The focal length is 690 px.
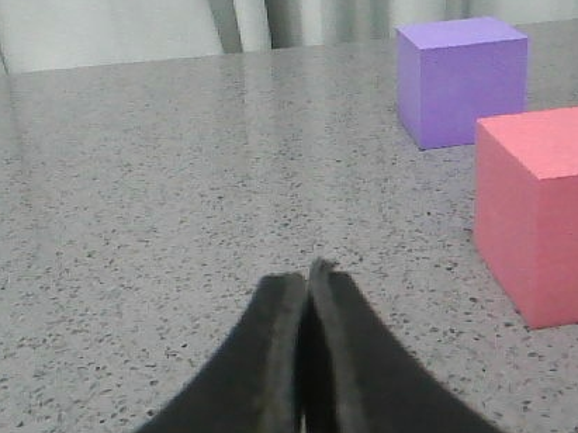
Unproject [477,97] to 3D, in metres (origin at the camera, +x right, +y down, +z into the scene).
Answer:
(0.105, -0.066, 0.380)

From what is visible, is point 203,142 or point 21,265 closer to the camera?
point 21,265

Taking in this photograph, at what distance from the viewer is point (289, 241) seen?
315 millimetres

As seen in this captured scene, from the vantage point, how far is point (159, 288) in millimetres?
290

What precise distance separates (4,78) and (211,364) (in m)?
0.60

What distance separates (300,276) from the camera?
0.12 metres

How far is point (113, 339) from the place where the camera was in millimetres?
263

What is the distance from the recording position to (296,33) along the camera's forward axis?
2.103ft

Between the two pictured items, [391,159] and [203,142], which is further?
[203,142]

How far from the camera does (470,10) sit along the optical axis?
663 millimetres

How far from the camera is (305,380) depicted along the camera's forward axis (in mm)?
109

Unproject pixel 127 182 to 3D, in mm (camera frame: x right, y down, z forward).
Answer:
(-91, -20, 390)

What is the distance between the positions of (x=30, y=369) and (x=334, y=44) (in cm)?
46.7

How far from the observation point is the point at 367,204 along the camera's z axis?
0.34 metres

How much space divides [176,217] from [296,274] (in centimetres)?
23.5

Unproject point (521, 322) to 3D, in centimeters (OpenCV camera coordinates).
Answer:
(8.3, 3.8, 24.9)

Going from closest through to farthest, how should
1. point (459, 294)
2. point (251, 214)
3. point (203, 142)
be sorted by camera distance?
1. point (459, 294)
2. point (251, 214)
3. point (203, 142)

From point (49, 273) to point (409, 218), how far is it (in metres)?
0.16

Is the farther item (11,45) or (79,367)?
(11,45)

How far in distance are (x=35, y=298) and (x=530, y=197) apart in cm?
19.9

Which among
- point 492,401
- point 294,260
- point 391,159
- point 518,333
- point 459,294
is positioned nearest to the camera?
point 492,401

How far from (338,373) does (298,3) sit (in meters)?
0.58

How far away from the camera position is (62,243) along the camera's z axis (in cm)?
33.2
